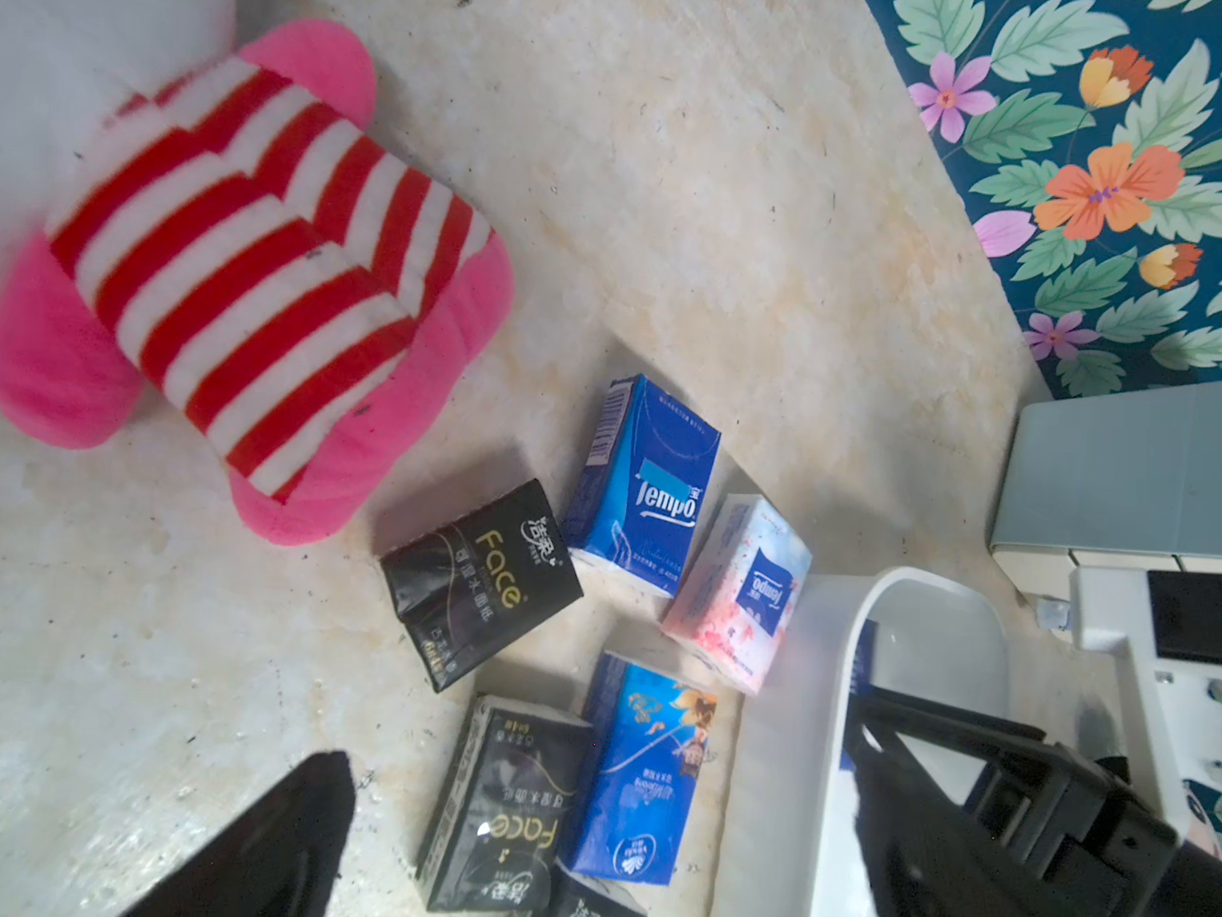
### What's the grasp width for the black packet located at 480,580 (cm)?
6.0

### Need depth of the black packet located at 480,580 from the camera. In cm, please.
18.4

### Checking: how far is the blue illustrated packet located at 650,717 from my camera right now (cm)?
21.5

